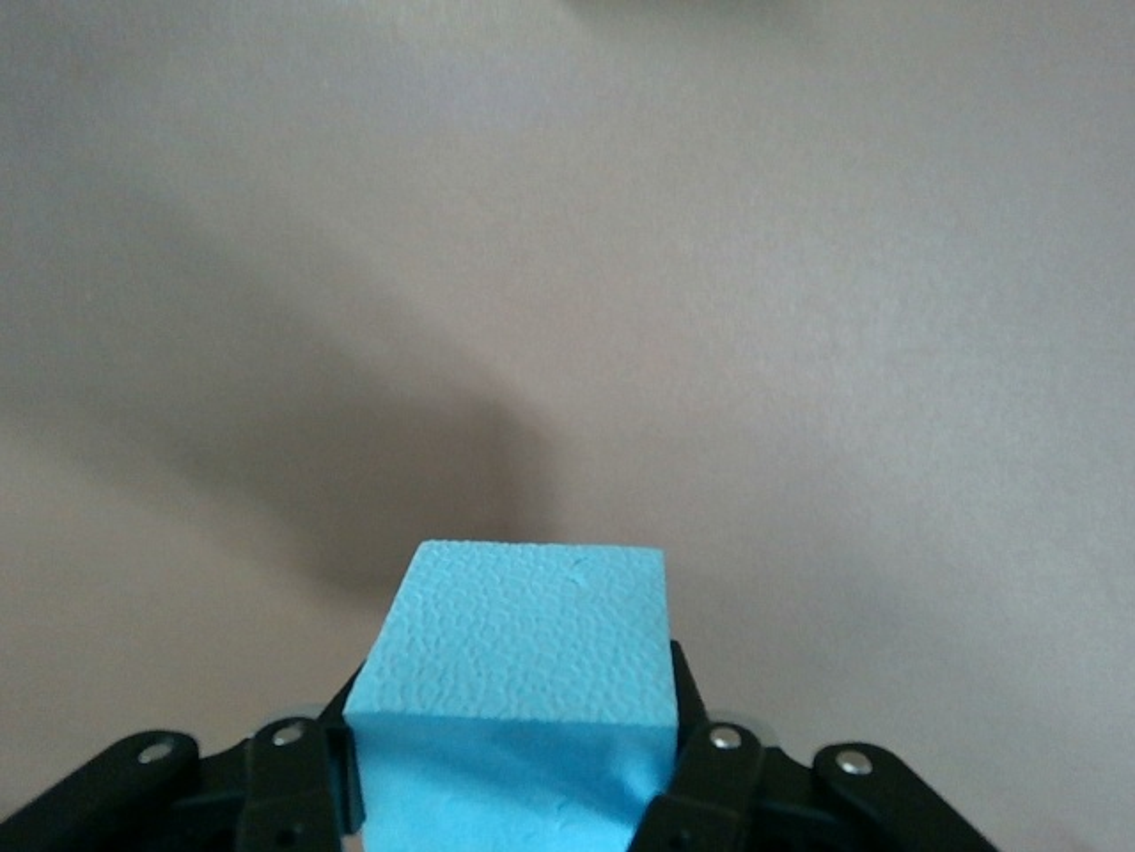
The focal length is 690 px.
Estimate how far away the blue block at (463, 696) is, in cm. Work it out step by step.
True size ≈ 5.7 cm
Opposite edges: (350, 696), (674, 696)
Size in the image = 674 - 350 = 324 px
Distance = focal length * true size / size in the image = 690 * 5.7 / 324 = 12.1 cm
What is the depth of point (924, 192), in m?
0.193
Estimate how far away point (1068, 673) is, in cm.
24.5
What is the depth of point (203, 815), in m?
0.103
